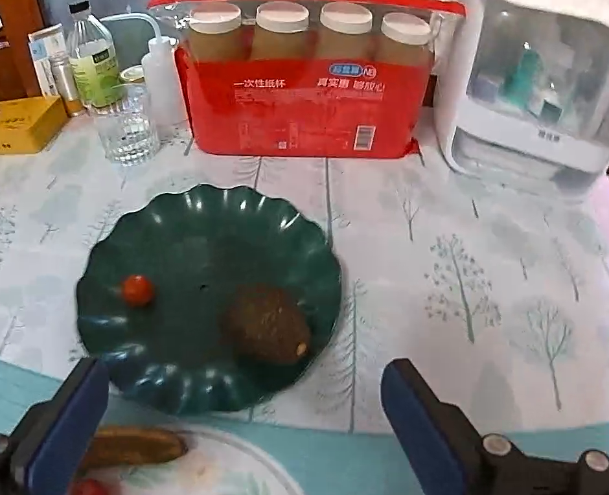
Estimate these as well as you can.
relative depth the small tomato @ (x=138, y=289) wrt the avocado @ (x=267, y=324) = 0.043 m
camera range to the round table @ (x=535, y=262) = 0.408 m
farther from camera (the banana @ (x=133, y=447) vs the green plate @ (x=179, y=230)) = the green plate
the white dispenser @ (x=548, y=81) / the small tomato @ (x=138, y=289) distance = 0.505 m
